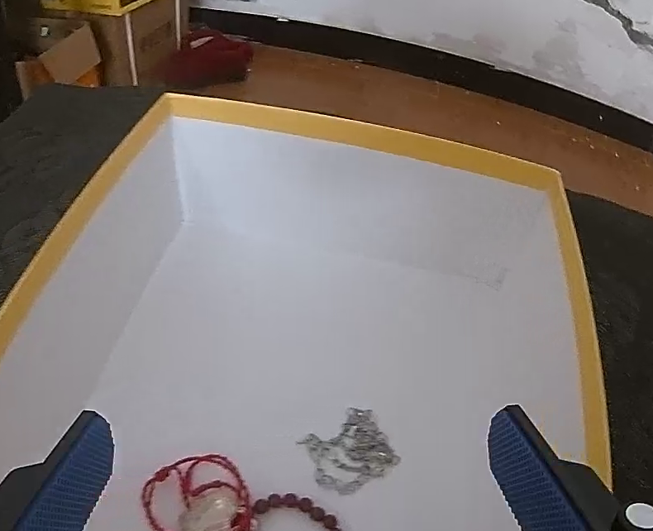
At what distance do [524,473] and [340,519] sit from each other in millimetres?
170

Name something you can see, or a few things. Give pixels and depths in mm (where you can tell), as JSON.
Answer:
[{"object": "silver chain", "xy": [352, 450]}, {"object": "wooden floor", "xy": [459, 111], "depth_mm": 1429}, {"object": "pale pendant", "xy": [203, 508], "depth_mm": 221}, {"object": "yellow-rimmed white box", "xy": [575, 268], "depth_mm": 228}]

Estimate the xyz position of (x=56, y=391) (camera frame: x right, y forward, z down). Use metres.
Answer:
(-0.133, 0.221, 0.063)

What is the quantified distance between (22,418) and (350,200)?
0.743 ft

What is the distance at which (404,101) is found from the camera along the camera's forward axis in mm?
1422

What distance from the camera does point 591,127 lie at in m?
1.479

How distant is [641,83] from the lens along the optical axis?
132.5 centimetres

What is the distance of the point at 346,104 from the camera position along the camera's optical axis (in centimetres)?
137.1

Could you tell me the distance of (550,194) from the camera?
0.908 ft

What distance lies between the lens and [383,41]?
1484 millimetres

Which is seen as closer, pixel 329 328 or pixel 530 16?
pixel 329 328

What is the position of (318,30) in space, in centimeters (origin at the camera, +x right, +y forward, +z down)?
(-1.7, 150.8, -75.4)

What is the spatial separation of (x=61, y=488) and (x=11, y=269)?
0.298m

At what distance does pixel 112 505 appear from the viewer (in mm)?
222

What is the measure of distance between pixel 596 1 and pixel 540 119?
0.433 m

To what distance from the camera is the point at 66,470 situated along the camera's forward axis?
8.2cm

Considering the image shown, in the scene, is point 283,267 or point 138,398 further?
point 283,267
